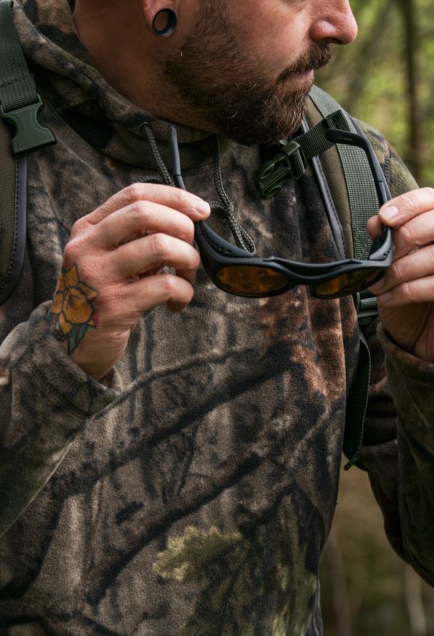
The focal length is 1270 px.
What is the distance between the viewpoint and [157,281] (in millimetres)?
1603

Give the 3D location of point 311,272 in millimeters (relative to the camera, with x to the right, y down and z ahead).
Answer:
(124, -61, 1686)

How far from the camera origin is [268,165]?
204cm

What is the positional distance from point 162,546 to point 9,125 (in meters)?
0.67

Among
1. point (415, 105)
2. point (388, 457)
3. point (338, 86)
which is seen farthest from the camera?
point (338, 86)

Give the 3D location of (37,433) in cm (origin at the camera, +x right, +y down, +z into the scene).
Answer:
(-23, 15, 160)

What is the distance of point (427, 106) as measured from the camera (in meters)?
6.64

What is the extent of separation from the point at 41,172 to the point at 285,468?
59 cm

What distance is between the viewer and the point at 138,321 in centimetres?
166

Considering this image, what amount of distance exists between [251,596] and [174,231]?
0.68 m

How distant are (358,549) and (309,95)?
5.87 metres

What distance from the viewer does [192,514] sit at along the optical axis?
1928 millimetres

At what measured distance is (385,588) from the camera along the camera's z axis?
25.5ft

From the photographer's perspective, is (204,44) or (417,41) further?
(417,41)

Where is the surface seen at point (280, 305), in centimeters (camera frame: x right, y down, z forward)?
(10, -2, 202)

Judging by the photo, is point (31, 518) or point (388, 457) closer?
point (31, 518)

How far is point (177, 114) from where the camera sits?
1988mm

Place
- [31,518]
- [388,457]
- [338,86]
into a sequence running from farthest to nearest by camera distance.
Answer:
[338,86]
[388,457]
[31,518]

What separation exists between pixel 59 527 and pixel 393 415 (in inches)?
25.9

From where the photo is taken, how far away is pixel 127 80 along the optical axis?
1997 mm

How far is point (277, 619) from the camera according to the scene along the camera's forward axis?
6.64ft

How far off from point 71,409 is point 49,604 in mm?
385

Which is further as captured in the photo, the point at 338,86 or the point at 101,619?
the point at 338,86
